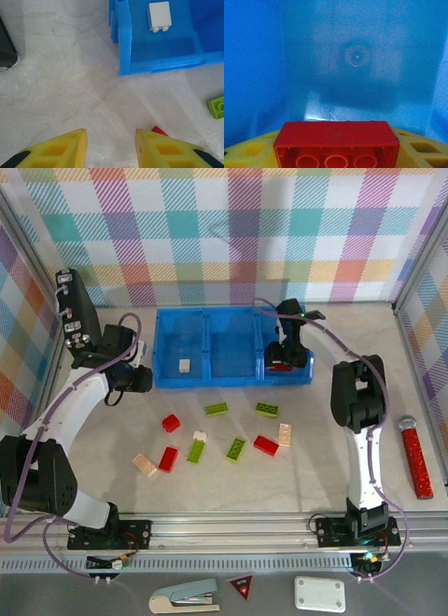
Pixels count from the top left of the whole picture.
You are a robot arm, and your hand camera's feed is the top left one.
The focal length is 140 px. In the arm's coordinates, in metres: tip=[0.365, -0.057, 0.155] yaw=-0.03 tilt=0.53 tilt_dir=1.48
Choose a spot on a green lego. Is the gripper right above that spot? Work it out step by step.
Green lego: at (217, 106)
Going straight down, the gripper lands at: (107, 111)
Gap right in the image ≈ 0.177 m
Gap up in the image ≈ 0.006 m
Image right, in the arm's axes = (cos(yaw), sin(yaw)) = (cos(-0.03), sin(-0.03)) = (1.000, -0.030)
Image up, in the arm's axes = (-sin(yaw), cos(yaw)) = (0.030, 1.000)
Move = gap right × image right + gap up × image up = 0.177 × (1.000, -0.030) + 0.006 × (0.030, 1.000) = (0.177, 0.001) m
Target = tip + move = (0.365, -0.057) + (0.177, 0.001) = (0.542, -0.056) m
Length of the move = √(0.177² + 0.001²) = 0.177 m
Lined up (within 0.02 m)? 0.177 ≥ 0.02, so no
